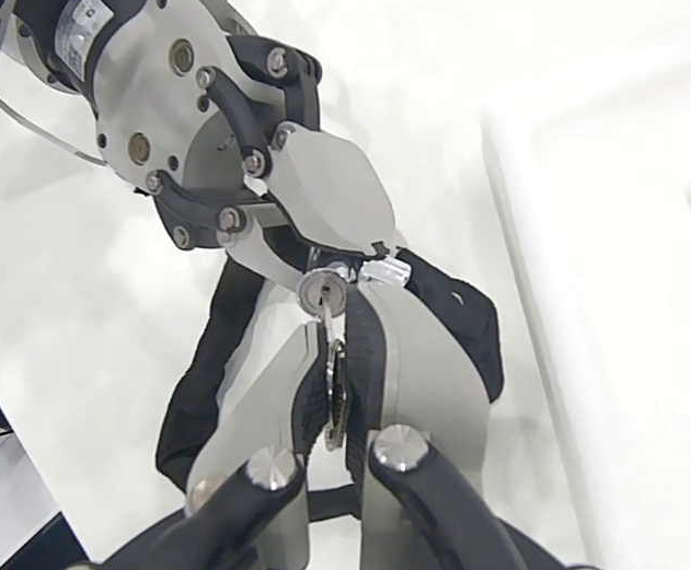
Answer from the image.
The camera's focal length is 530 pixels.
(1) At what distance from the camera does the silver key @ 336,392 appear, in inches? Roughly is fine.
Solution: The camera is 5 inches from the silver key @ 336,392.
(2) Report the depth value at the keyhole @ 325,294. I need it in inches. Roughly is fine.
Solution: 7 inches, roughly.
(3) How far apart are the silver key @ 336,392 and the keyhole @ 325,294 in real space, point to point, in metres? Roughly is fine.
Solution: It's about 0.07 metres.
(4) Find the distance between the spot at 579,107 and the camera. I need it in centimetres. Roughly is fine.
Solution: 22 centimetres, roughly.
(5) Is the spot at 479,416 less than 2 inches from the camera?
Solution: no
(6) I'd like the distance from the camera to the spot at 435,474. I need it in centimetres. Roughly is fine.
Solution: It's roughly 8 centimetres from the lens.
